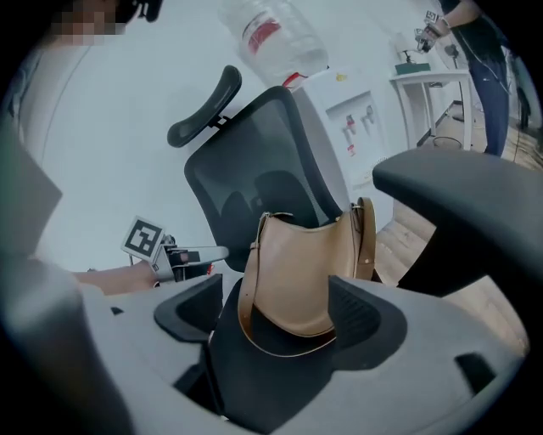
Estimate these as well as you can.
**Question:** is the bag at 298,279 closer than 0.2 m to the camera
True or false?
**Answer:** False.

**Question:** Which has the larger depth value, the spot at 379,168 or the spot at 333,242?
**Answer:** The spot at 333,242.

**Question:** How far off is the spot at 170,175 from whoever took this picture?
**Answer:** 0.525 m.

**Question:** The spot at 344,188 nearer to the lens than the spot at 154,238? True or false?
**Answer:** False.

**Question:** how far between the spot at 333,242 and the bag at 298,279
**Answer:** 0.102 m.

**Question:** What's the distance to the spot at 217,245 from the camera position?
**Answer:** 0.480 m.

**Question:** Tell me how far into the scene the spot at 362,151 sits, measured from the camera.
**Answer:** 0.408 m.

